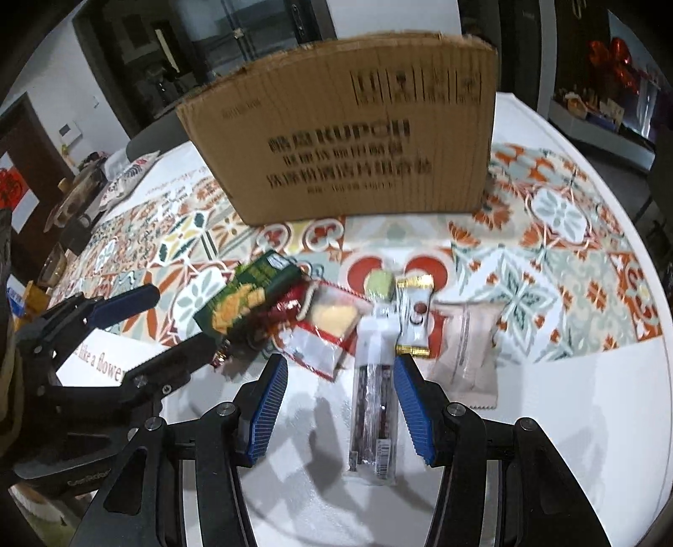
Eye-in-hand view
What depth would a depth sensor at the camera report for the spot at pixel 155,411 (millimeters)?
~79 mm

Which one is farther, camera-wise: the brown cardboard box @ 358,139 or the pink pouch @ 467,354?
the brown cardboard box

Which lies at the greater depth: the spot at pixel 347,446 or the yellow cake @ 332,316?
the yellow cake @ 332,316

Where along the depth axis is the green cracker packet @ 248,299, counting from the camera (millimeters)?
~171 mm

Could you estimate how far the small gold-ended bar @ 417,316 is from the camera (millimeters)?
~163 mm

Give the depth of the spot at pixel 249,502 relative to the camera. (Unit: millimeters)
~125 mm

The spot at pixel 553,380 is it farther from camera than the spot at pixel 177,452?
yep

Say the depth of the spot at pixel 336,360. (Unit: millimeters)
~162 mm

